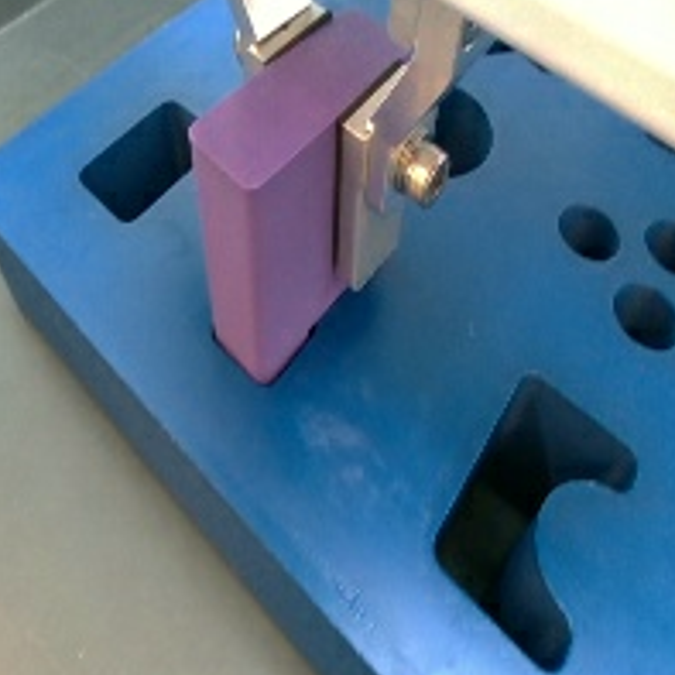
Looking at this photo, is pixel (563, 59) farther from the camera than pixel (467, 556)? nope
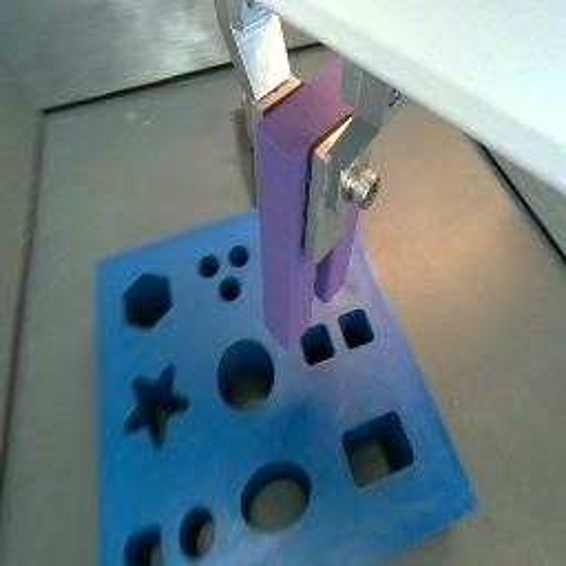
Looking at this photo, is pixel (363, 213) farther from the camera than pixel (43, 45)? nope
